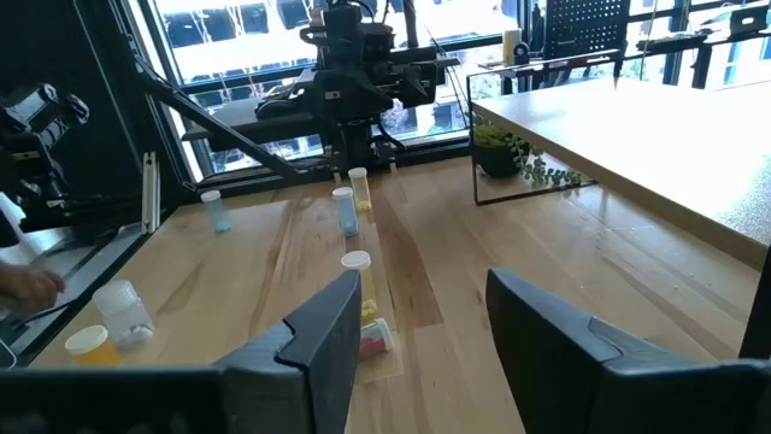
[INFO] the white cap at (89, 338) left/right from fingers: Left: 9.8 inches.
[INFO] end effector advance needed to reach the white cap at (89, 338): 6.1 inches.
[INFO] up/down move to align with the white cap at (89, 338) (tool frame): Down: 5.5 inches.
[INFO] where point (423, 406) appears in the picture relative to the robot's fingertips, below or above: Below.
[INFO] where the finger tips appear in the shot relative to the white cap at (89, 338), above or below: Above.
